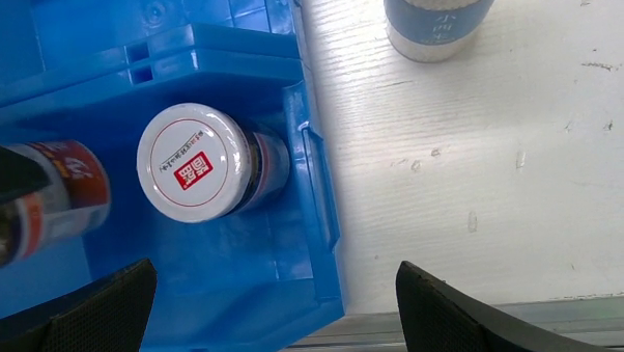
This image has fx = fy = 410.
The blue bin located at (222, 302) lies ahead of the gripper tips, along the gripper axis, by 5.5 centimeters.
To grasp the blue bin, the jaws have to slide left.
